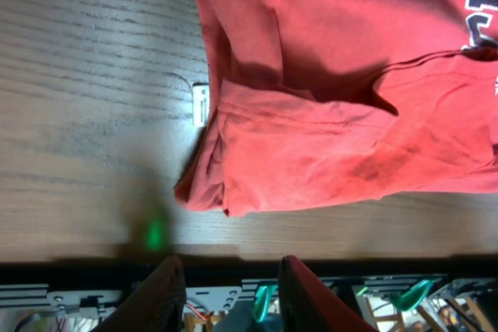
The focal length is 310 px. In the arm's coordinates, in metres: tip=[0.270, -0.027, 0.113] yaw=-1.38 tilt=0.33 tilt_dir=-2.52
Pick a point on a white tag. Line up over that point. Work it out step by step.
White tag: pixel (202, 87)
Going straight down, the gripper lands at: (202, 78)
Offset right in the image ~ 0.000 m
Offset up in the image ~ -0.007 m
Image right, in the arm's axes = (cos(yaw), sin(yaw)) = (cos(-1.38), sin(-1.38)) = (0.190, -0.982)
Image up, in the arm's axes = (-sin(yaw), cos(yaw)) = (0.982, 0.190)
Move = offset right * image right + offset up * image up = 0.000 * (0.190, -0.982) + (-0.007) * (0.982, 0.190) = (-0.007, -0.001) m
Target = tip + move = (0.270, -0.027) + (-0.007, -0.001) = (0.263, -0.028) m
Length of the move = sqrt((-0.007)**2 + (-0.001)**2) = 0.007 m
Lined up before moving (within 0.02 m)? 0.007 < 0.02, so yes
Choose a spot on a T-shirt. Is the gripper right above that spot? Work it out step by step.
T-shirt: pixel (370, 93)
Going straight down, the gripper lands at: (202, 78)
Offset right in the image ~ 0.104 m
Offset up in the image ~ -0.008 m
Image right, in the arm's axes = (cos(yaw), sin(yaw)) = (cos(-1.38), sin(-1.38)) = (0.190, -0.982)
Image up, in the arm's axes = (-sin(yaw), cos(yaw)) = (0.982, 0.190)
Move = offset right * image right + offset up * image up = 0.104 * (0.190, -0.982) + (-0.008) * (0.982, 0.190) = (0.012, -0.104) m
Target = tip + move = (0.270, -0.027) + (0.012, -0.104) = (0.282, -0.131) m
Length of the move = sqrt(0.012**2 + (-0.104)**2) = 0.105 m
Lined up (within 0.02 m)? 0.105 >= 0.02, so no
